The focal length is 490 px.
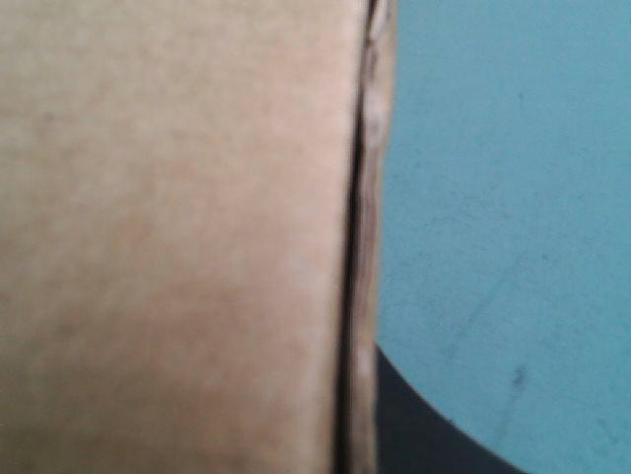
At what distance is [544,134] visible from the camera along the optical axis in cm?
25.9

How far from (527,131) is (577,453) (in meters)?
0.15

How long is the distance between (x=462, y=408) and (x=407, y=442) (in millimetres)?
169

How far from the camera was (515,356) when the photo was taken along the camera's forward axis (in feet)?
0.74

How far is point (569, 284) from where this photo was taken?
9.25 inches

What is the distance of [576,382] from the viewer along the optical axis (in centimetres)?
22.1

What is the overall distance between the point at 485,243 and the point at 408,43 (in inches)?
4.68

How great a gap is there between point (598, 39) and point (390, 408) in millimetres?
281

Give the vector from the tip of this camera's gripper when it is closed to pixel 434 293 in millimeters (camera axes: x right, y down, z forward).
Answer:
(56, 6, 110)

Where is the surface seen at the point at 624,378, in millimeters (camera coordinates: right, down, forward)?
(140, 74, 222)

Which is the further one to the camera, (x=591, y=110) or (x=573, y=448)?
(x=591, y=110)

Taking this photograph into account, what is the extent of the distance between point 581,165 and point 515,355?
0.10m

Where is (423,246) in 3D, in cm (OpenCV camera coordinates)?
(5.3, 1.6, 23.9)

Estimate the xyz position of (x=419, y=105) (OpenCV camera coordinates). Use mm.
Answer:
(57, -59, 263)

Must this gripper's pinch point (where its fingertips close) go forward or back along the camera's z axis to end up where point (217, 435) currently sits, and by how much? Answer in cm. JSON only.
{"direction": "back", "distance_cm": 6.4}

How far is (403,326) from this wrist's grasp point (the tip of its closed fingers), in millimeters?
114

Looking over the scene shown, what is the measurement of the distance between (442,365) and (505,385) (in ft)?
0.10

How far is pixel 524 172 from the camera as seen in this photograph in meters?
0.25

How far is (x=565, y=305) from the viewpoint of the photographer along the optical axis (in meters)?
0.23

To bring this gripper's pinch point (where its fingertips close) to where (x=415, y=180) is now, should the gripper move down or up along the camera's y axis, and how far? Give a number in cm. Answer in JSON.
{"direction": "up", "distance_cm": 5.0}

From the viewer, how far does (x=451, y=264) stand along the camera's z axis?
23.7 cm

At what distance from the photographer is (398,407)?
0.08 m

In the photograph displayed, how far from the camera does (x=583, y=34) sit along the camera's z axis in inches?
10.94

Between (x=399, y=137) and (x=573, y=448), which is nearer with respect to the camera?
(x=573, y=448)
